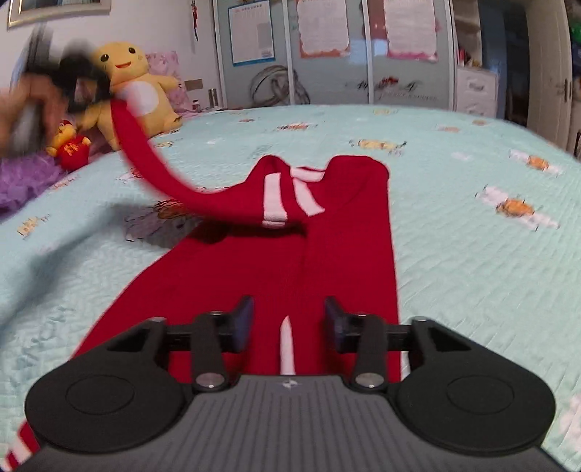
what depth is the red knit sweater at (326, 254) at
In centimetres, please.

around 23.9 centimetres

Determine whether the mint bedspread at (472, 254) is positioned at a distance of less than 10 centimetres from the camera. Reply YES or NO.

NO

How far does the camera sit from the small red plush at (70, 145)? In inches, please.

around 31.4 inches

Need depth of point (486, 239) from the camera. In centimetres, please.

around 25.3 centimetres

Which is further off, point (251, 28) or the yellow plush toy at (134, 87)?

point (251, 28)

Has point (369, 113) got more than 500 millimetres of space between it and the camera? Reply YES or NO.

YES

